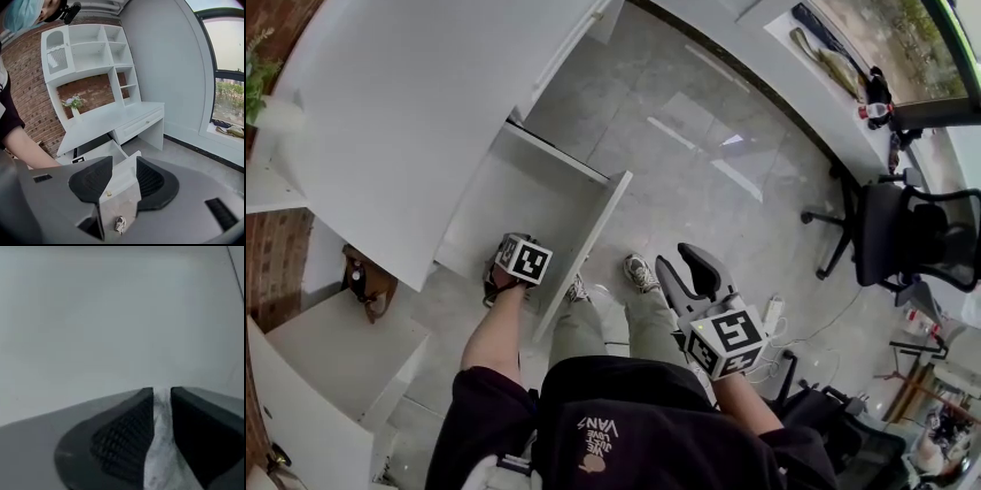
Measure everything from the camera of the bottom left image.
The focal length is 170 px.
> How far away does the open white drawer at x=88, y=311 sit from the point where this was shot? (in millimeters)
139 millimeters.
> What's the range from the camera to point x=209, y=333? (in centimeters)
13.4 centimeters.
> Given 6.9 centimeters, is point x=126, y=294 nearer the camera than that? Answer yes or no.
No.
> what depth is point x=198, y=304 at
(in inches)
5.3 inches.
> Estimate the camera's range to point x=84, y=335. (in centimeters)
13.8 centimeters.
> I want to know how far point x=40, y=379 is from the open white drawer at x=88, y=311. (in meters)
0.065 meters.
